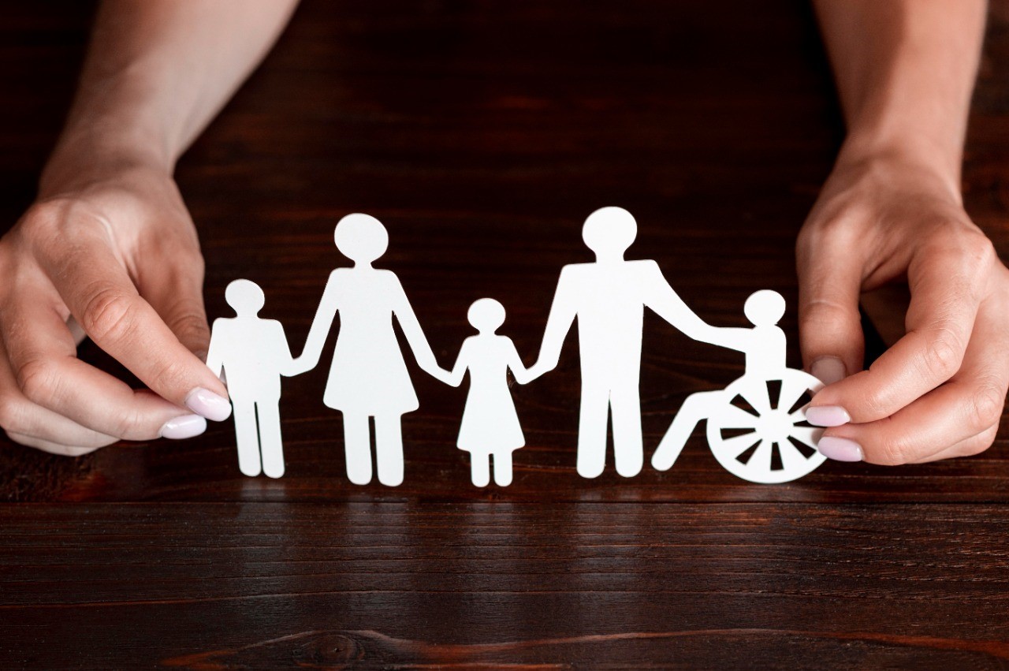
Prompt: Estimate the distance from the camera to the paper cutout family chain.
Response: 534 millimeters

Prompt: In the actual world, the point at (x=72, y=264) is how far from the paper cutout family chain at (x=489, y=408)?
Response: 172 millimeters

Prompt: Any idea how far the point at (x=68, y=542) is from the point at (x=934, y=505)?
Response: 321 millimeters

Prompt: Would you say the point at (x=68, y=542) sits under 1000 millimeters away from the camera? Return a boolean.
Response: True

Prompt: Could you check if the point at (x=734, y=456) is closer to the camera than 1000 millimeters? Return a boolean.
Response: True

Prompt: What's the distance to the point at (x=934, y=505) from the camera position?
Response: 539 millimeters

Prompt: Tell me how far into the scene the point at (x=72, y=264) sits, measured from the camera.
Response: 557 millimeters

